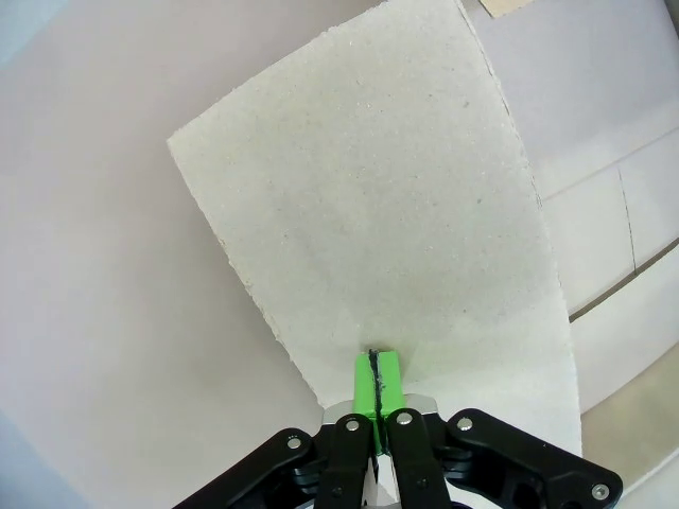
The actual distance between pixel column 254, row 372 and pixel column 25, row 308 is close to 195 mm.
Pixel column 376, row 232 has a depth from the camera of 132 mm.
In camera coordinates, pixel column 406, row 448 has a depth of 87 mm.
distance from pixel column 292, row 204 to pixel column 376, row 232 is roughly 31 mm
